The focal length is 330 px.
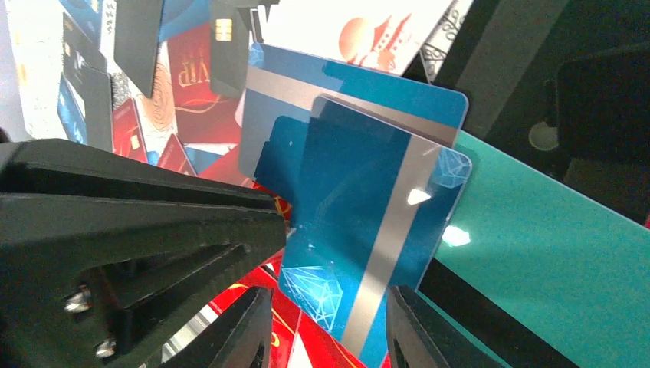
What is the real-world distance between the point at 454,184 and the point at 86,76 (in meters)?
0.284

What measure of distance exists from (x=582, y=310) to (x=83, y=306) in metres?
0.124

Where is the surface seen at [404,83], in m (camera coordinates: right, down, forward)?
(0.021, -0.028, 0.089)

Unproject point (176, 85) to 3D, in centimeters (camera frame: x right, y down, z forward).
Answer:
(-7.8, -5.3, 17.0)

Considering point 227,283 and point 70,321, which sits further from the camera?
point 227,283

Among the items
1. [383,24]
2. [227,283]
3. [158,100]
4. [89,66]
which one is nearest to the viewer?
[383,24]

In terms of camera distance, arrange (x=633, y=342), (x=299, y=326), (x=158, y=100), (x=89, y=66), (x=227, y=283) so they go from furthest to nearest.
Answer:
1. (x=89, y=66)
2. (x=158, y=100)
3. (x=299, y=326)
4. (x=227, y=283)
5. (x=633, y=342)

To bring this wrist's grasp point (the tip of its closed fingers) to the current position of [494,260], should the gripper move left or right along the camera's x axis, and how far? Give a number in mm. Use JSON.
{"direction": "right", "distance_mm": 41}

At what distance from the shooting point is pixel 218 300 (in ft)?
0.591

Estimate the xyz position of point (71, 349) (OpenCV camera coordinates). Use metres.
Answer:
(-0.068, 0.043, 0.087)

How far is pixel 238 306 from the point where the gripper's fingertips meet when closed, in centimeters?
2.9

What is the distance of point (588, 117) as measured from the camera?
67 mm

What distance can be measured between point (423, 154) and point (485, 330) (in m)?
0.050

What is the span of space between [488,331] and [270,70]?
0.109 metres

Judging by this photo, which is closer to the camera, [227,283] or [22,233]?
[22,233]

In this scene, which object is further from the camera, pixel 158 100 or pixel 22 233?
pixel 158 100

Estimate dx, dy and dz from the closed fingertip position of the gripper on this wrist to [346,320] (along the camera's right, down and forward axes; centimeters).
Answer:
(0.5, 1.4, 2.4)

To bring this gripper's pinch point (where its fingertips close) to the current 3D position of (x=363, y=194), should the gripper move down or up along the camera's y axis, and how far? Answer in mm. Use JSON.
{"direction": "up", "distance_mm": 32}

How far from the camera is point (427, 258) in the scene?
0.094 m

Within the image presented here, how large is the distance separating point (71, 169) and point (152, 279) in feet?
0.149

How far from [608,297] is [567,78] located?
4.7 cm

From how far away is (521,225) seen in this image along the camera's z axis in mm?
78

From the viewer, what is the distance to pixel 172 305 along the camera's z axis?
0.351 ft

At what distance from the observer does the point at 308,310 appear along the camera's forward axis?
0.132 metres

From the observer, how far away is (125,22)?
0.638 feet

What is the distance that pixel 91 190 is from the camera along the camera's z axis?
3.94 inches

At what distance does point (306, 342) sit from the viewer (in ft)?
0.454
